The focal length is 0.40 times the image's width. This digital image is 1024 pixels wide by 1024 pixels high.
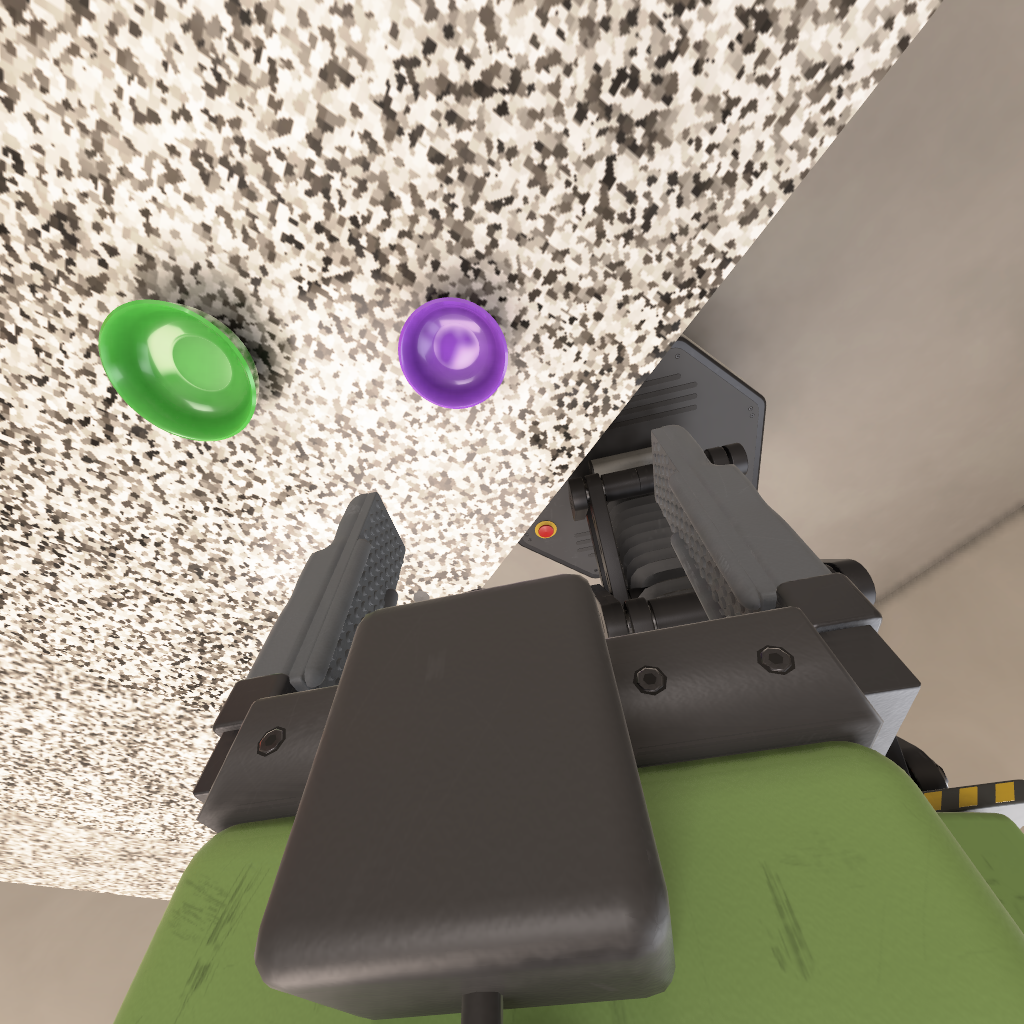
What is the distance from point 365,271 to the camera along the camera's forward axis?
225 mm

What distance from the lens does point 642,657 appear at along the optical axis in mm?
68

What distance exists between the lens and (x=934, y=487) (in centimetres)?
123.3

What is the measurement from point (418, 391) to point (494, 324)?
0.053 metres

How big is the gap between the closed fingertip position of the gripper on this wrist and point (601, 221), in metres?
0.153

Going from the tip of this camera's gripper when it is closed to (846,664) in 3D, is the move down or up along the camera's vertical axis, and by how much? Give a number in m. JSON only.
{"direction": "down", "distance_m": 0.031}

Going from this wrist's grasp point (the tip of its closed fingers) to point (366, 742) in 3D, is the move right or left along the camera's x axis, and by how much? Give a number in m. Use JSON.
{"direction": "left", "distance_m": 0.017}

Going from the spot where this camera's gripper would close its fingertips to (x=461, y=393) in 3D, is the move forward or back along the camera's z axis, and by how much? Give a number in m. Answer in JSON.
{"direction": "forward", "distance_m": 0.089}

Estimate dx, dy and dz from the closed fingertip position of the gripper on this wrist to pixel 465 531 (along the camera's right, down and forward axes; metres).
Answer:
(-0.036, 0.021, 0.165)

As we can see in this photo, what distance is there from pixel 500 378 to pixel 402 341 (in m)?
0.052

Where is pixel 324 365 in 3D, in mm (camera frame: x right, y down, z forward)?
(-106, -83, 251)

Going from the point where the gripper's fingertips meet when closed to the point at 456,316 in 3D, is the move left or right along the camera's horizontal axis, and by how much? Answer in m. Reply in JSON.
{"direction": "left", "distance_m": 0.031}

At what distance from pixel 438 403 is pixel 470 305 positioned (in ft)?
0.173

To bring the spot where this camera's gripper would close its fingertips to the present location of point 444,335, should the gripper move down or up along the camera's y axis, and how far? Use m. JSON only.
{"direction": "up", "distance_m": 0.088}

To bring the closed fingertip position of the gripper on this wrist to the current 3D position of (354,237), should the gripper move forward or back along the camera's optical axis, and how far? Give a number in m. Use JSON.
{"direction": "forward", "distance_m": 0.058}

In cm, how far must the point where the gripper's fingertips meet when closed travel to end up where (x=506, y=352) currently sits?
10.1

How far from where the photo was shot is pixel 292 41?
177 millimetres

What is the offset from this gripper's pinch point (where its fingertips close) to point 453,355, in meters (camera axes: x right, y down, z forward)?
(-0.034, -0.080, 0.085)

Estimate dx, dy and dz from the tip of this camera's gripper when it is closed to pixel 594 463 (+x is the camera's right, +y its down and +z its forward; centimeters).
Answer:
(15.6, -8.6, 68.9)

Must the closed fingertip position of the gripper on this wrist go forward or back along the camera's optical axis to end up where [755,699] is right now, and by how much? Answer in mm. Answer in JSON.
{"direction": "back", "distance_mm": 99}
